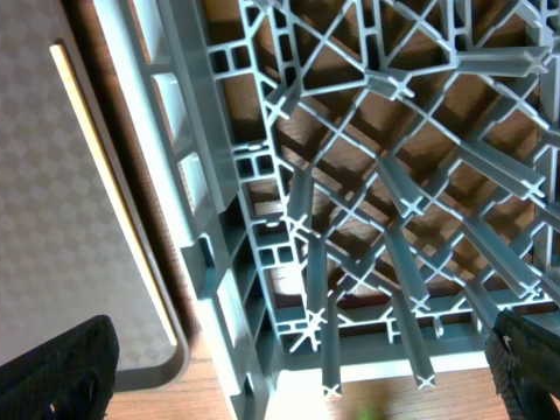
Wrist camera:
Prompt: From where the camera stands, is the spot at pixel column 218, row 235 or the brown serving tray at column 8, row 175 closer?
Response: spot at pixel column 218, row 235

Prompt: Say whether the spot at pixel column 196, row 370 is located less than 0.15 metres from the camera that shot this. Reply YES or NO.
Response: NO.

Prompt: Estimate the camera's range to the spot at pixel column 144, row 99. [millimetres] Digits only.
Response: 158

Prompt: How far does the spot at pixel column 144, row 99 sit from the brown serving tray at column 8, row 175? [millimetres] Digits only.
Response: 191

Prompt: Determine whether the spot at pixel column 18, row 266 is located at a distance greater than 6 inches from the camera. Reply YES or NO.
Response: YES.

